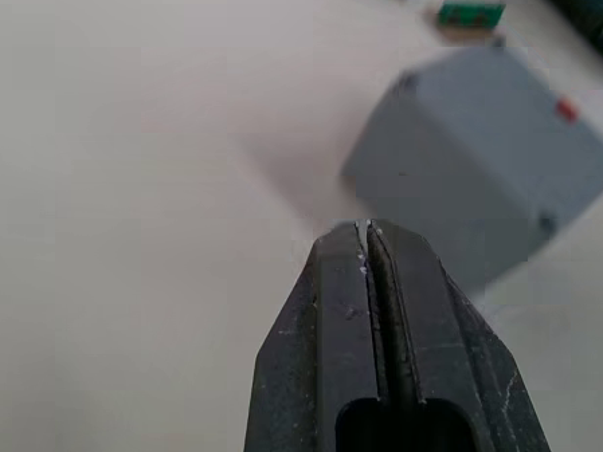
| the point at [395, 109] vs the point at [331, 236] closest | The point at [331, 236] |
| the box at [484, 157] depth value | 6.8in |
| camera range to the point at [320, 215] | 8.6in |
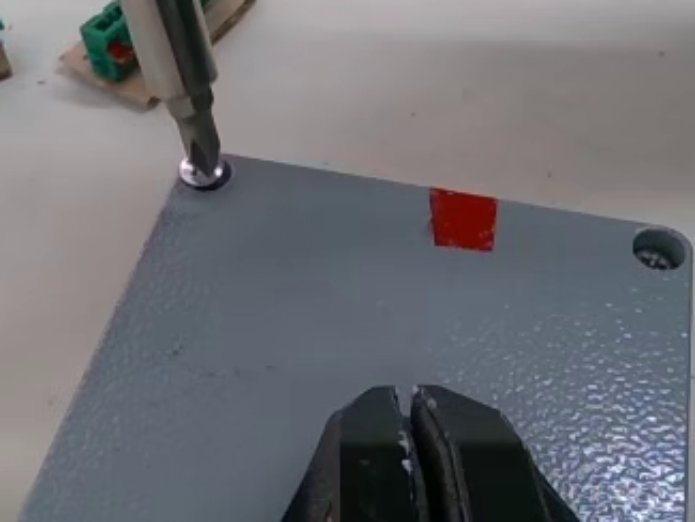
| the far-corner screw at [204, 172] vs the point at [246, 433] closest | The point at [246, 433] |
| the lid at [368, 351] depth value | 4.3in |
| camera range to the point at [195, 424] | 4.0in |
